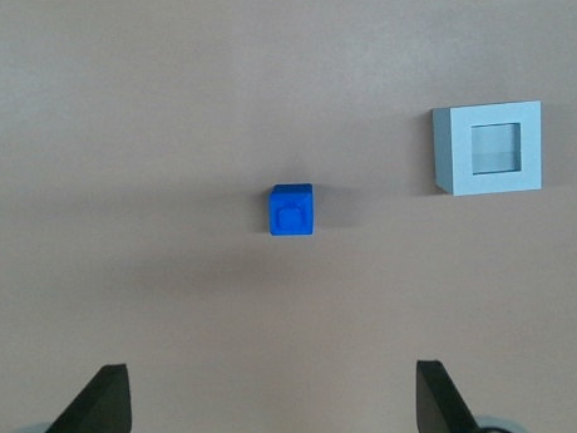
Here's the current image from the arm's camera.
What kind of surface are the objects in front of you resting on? They are resting on a plain, smooth, greyish-beige surface.
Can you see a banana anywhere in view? No, there is no banana in view.
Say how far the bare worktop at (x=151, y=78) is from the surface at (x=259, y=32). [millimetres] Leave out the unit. 138
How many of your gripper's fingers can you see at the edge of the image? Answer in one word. Two
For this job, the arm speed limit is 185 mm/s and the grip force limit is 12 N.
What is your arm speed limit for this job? Your arm speed limit for this job is 185 mm/s.
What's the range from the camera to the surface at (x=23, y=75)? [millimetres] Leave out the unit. 574
